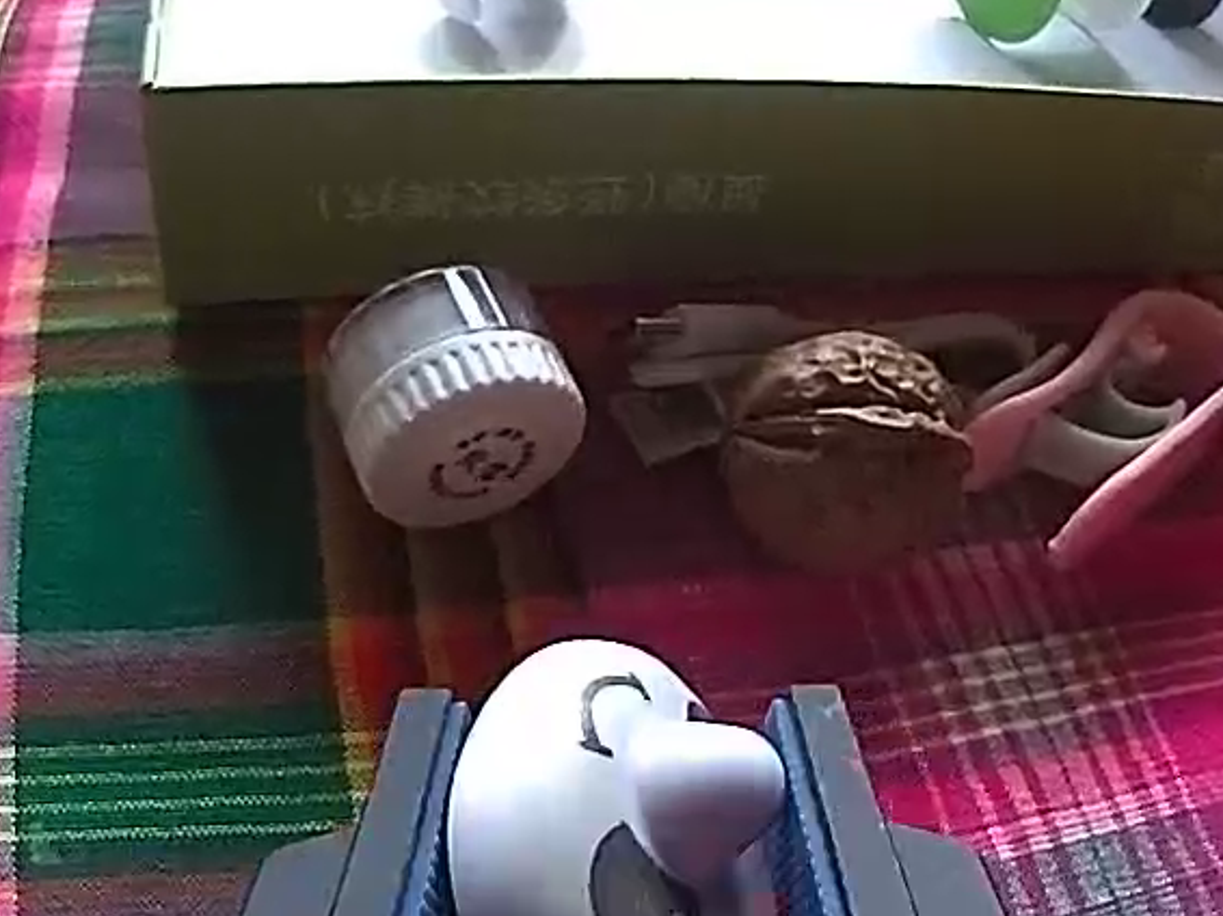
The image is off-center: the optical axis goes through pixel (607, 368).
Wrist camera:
(1) Camera-frame coordinates of the round white gadget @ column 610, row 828 (x right, y down, z forward), in cm?
Solution: -0.1, 3.3, 9.7
